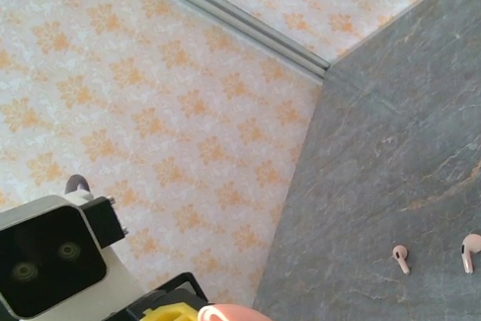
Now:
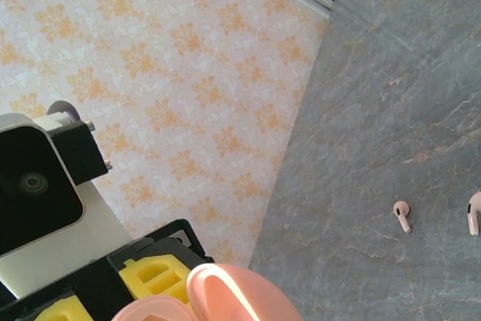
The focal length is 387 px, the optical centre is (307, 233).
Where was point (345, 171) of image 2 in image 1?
[344, 220]
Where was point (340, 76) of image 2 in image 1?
[335, 135]
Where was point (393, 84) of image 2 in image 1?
[386, 142]
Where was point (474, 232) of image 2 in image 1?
[469, 270]
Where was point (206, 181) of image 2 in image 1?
[208, 233]
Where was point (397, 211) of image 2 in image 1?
[396, 255]
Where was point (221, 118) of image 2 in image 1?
[223, 173]
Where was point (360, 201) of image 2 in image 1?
[359, 248]
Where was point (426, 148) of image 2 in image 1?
[419, 198]
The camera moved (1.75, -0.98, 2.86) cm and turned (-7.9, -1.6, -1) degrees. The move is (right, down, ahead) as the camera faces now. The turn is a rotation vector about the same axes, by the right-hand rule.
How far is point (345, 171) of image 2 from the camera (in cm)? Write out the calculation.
In image 1: (344, 220)
Lens distortion: small
Corrected for the turn = (344, 220) rotated by (7.9, 1.6, 1) degrees = (356, 167)
Shift in x = 356 - 345 = 11 px
Pixels from centre = 356 - 307 = 49 px
Depth = (focal length · move right - pixels from centre · move ahead) / shift = (387 · 1.75 - 49 · 2.86) / 11 = (677.25 - 140.14) / 11 = 537.11 / 11 = 48.8 cm
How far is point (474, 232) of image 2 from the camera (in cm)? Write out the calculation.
In image 1: (469, 270)
Lens distortion: small
Corrected for the turn = (469, 270) rotated by (7.9, 1.6, 1) degrees = (481, 220)
Shift in y = 220 - 232 = -12 px
Pixels from centre = 220 - 233 = -13 px
Depth = (focal length · move down - pixels from centre · move ahead) / shift = (387 · (-0.98) - (-13) · 2.86) / (-12) = (-379.26 - (-37.18)) / (-12) = -342.08 / (-12) = 28.5 cm
